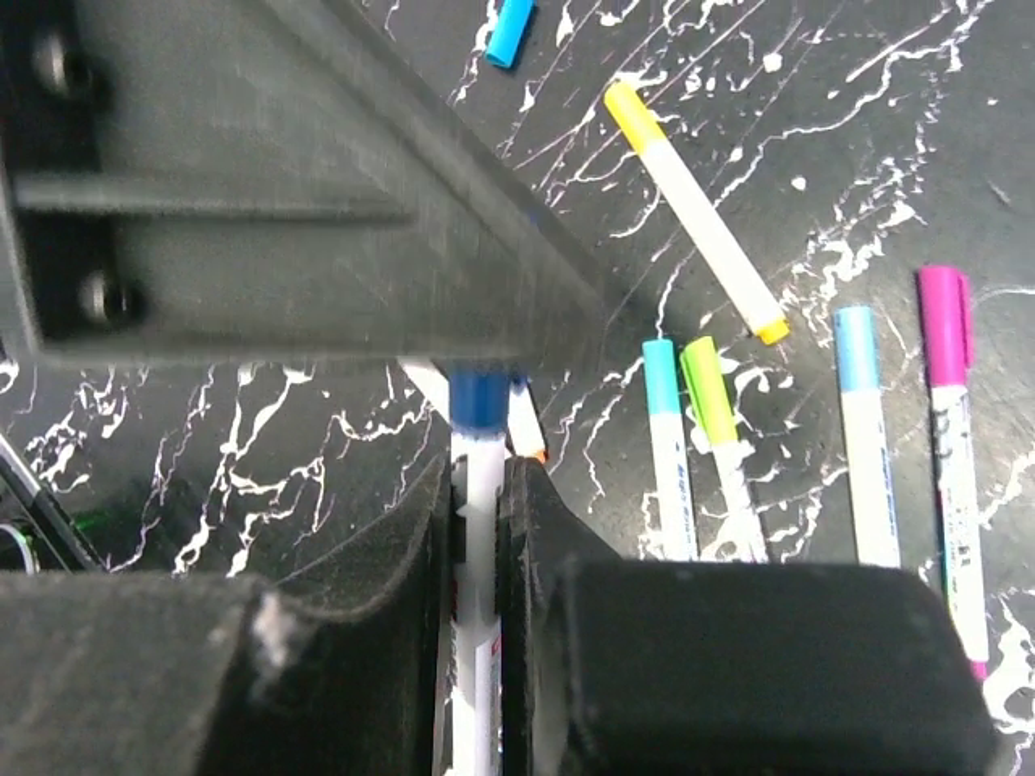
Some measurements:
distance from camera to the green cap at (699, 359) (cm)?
24.7 centimeters

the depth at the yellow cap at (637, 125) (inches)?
10.0 inches

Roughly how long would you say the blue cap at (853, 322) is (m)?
0.029 meters

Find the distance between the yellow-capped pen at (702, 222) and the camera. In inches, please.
9.8 inches

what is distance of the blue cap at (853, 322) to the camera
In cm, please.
22.5 centimeters

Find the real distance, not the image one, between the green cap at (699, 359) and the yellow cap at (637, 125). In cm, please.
9.8 centimeters

